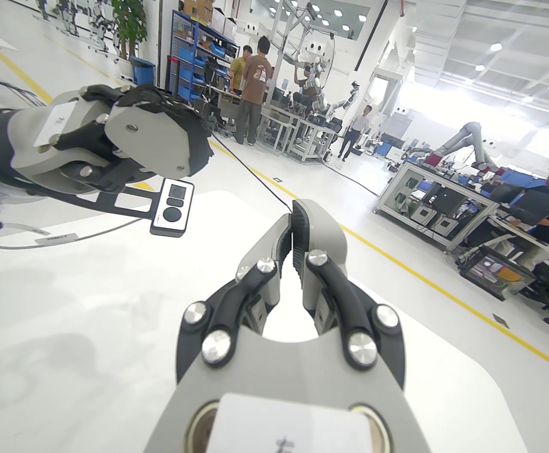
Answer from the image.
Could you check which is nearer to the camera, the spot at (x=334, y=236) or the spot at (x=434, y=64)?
spot at (x=334, y=236)
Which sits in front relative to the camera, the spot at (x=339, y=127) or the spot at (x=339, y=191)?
spot at (x=339, y=191)
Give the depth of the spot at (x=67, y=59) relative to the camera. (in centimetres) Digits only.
348
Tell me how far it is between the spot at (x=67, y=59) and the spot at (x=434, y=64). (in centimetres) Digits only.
819
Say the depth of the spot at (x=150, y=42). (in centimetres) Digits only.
402
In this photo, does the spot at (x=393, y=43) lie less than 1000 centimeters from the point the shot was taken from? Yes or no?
Yes
